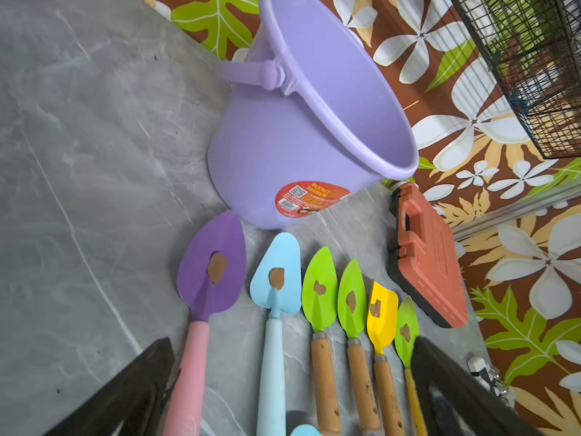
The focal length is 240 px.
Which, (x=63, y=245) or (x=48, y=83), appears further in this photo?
(x=48, y=83)

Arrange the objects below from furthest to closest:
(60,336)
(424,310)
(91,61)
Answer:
(424,310) > (91,61) > (60,336)

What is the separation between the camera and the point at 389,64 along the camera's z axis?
0.443 metres

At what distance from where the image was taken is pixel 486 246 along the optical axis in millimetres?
772

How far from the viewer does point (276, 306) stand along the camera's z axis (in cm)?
27.9

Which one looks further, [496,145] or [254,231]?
[496,145]

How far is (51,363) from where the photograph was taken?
163 millimetres

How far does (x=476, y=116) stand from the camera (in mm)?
516

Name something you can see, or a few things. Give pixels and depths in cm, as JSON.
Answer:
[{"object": "bucket", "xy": [263, 150], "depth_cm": 21.9}]

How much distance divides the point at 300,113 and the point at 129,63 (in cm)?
25.9

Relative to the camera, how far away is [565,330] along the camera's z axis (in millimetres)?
576

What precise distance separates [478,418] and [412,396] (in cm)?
37.3

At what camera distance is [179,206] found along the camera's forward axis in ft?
0.866

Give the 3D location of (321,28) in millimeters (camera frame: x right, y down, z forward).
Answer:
(35, -200, 274)

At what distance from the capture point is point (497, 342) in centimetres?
66.6

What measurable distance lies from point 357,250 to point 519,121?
355mm

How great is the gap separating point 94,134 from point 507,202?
0.965 metres

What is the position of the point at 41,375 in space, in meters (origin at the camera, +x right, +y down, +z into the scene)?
(-0.161, 0.096, 0.158)
